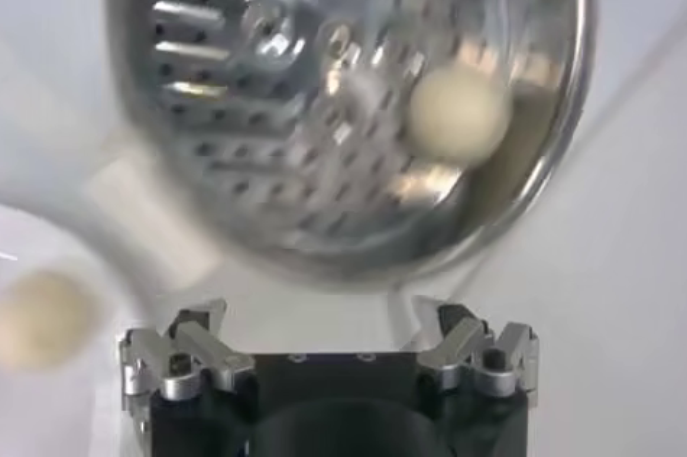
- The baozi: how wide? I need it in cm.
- about 6.8 cm
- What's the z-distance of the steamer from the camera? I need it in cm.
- about 30.9 cm
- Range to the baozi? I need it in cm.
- about 31.7 cm
